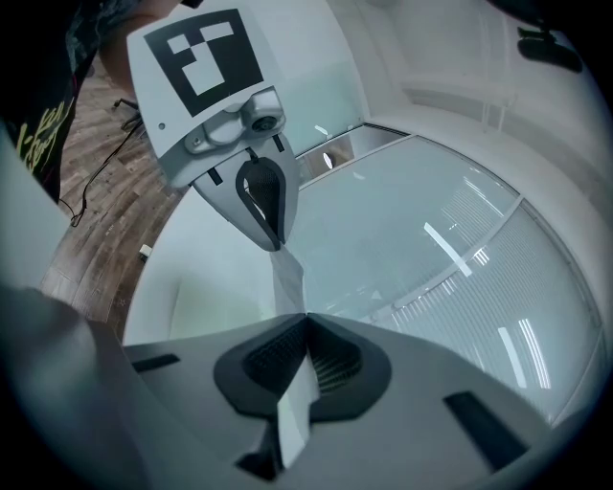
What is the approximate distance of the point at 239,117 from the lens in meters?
0.075

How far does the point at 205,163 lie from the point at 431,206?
0.865m

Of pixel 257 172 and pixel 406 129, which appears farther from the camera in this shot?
pixel 406 129

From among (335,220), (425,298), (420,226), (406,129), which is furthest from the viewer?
(406,129)

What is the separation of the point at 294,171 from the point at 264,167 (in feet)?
0.095

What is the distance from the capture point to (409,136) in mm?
938

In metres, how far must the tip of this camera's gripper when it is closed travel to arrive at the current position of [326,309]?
0.509

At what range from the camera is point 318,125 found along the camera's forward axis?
144.2 centimetres

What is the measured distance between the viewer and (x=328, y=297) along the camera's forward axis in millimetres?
580

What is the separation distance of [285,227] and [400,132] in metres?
1.737

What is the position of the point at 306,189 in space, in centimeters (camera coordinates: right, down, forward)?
(-0.7, -37.4, 101.5)

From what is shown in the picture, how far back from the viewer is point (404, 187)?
27.82 inches

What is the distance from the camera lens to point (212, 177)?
0.289ft

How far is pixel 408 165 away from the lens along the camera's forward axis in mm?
778

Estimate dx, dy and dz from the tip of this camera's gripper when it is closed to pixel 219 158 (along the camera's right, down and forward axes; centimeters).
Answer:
(-5.4, -11.0, -2.2)

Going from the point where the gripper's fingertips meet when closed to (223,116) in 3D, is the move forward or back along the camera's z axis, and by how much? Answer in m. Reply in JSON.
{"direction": "back", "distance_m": 0.038}

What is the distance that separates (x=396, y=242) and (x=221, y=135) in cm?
68.0

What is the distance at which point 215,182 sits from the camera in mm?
91

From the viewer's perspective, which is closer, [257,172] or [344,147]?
[257,172]

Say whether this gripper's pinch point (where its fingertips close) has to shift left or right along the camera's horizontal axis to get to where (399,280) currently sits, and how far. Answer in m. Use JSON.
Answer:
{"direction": "right", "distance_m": 0.366}

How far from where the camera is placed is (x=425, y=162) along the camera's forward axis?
735mm

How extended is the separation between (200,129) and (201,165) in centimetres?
2.3

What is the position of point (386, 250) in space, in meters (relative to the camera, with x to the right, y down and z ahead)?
(0.344, 0.042, 0.580)

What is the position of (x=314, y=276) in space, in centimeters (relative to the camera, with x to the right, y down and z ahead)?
(3.5, 16.4, 65.5)

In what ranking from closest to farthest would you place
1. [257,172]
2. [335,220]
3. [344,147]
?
1. [257,172]
2. [335,220]
3. [344,147]

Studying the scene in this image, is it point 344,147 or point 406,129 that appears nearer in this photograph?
point 406,129

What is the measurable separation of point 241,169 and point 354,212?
2.370 feet
